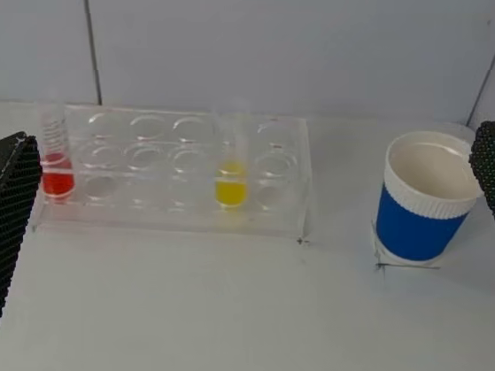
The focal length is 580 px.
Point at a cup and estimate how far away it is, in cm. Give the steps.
Pixel: (429, 191)
Edges: (419, 263), (440, 132)
Apparent size = sqrt((440 - 419)**2 + (263 - 132)**2) = 133 px
Real size ~ 10.7 cm
Depth = focal length * real size / apparent size = 580 * 10.7 / 133 = 46.7 cm
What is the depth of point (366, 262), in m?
0.480
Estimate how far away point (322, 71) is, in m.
0.587
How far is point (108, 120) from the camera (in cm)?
57.8
